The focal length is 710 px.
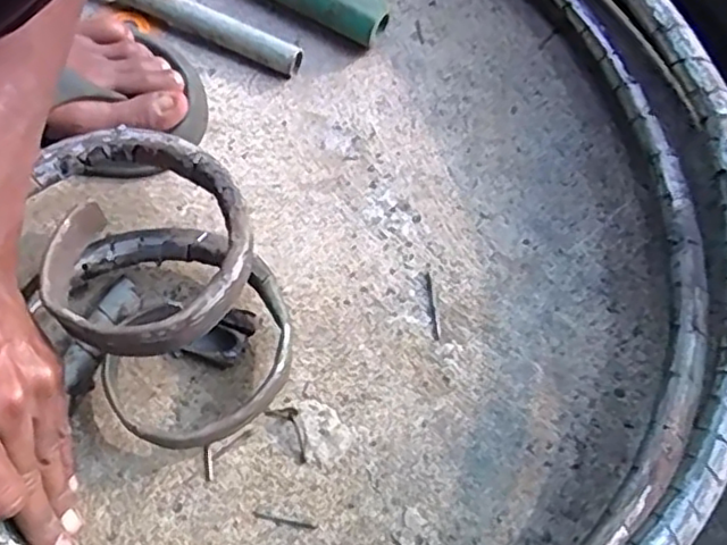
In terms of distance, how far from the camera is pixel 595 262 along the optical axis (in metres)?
0.476

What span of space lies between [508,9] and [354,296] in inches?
10.94

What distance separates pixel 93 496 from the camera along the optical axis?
37.6cm

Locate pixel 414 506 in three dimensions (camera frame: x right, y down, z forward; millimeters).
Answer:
(28, 129, 394)

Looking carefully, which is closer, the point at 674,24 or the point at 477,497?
the point at 477,497

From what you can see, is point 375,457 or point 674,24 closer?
point 375,457

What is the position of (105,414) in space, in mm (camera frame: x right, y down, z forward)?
(-147, 81, 394)

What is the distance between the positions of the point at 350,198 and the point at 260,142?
75 mm

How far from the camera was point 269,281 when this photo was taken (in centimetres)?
39.9

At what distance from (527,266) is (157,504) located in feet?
0.882

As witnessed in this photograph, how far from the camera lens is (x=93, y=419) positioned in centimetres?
39.3

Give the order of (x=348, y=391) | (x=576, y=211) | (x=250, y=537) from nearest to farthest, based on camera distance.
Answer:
(x=250, y=537)
(x=348, y=391)
(x=576, y=211)

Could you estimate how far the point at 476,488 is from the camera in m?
0.403

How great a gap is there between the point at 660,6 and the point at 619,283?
177 mm

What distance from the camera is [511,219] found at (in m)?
0.482

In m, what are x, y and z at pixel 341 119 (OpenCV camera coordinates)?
(-0.016, -0.108, 0.500)

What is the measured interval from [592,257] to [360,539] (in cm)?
23.6

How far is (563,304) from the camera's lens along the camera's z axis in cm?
45.8

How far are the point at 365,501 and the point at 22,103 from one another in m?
0.271

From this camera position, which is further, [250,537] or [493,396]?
[493,396]

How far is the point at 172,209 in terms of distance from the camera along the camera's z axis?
17.92 inches

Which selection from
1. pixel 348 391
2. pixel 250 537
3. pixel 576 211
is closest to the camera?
pixel 250 537

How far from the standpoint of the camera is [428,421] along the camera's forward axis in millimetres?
416
